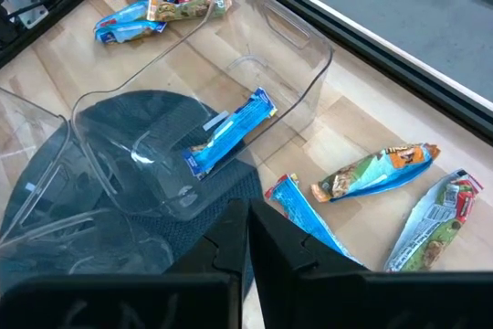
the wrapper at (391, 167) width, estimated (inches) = 1.5
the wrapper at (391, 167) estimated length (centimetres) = 12.9
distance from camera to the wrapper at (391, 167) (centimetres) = 30.7
